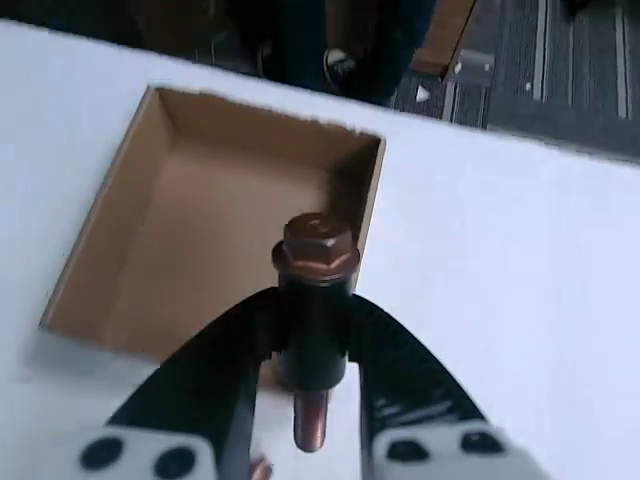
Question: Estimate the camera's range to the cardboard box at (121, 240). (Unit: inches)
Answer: 11.0

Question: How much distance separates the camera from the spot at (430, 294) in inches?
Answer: 11.4

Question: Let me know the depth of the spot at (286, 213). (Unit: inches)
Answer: 12.0

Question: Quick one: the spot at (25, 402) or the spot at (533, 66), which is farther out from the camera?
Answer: spot at (533, 66)

